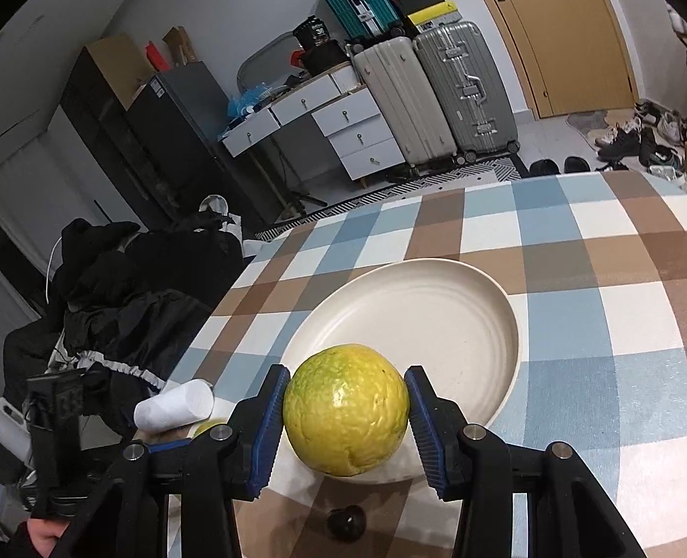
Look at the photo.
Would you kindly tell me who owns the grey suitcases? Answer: I can't tell from the photo.
The empty cream plate seen at (456, 324) farther than the yellow-green round fruit seen at (345, 411) by? Answer: 144 millimetres
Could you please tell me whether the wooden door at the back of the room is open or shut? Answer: The wooden door is shut.
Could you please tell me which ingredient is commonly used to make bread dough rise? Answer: Yeast
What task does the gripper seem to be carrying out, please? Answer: Moving a round fruit, perhaps to the plate
What's the camera depth reading for the spot at pixel (129, 363)? Answer: 594 millimetres
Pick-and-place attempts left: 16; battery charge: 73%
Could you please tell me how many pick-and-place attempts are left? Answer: There are 16 pick-and-place attempts left.
